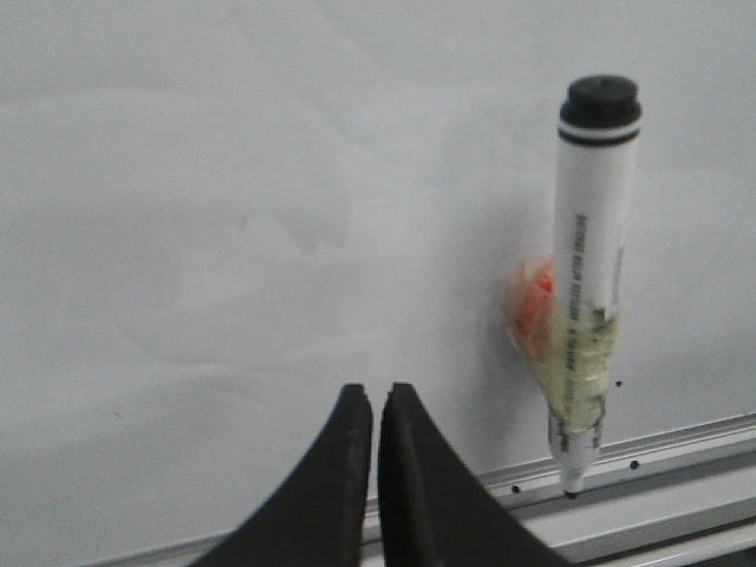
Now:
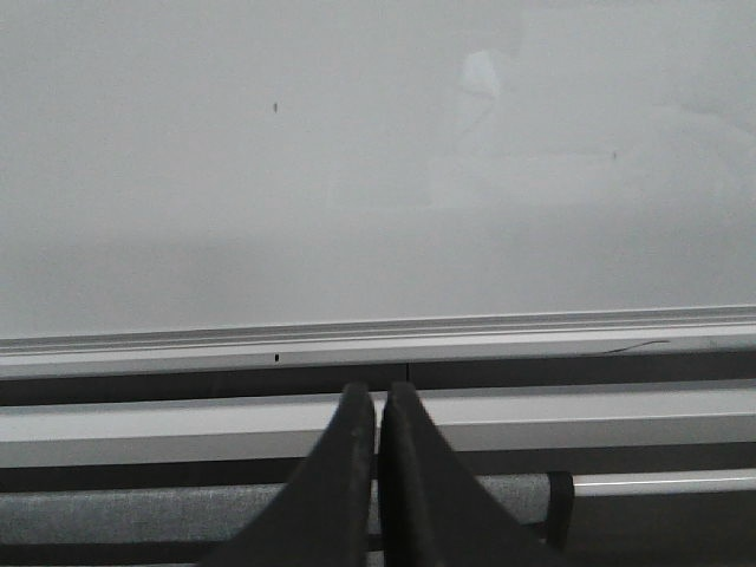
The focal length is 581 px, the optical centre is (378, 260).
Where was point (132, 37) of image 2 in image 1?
out of view
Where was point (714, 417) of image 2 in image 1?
out of view
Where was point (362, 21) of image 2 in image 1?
out of view
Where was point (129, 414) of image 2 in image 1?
out of view
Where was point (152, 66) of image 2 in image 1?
out of view
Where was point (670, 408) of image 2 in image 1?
out of view
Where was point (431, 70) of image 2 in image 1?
out of view
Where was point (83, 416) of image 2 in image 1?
out of view
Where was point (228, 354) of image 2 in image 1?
out of view
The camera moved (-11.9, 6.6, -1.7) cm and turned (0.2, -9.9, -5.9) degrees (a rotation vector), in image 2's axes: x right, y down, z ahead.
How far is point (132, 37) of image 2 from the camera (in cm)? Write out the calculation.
Same point in image 1: out of view, so can't triangulate
Depth by eye ≈ 18.0 cm
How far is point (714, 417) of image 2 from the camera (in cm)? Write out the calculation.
Same point in image 1: out of view, so can't triangulate
Depth by eye ≈ 26.5 cm
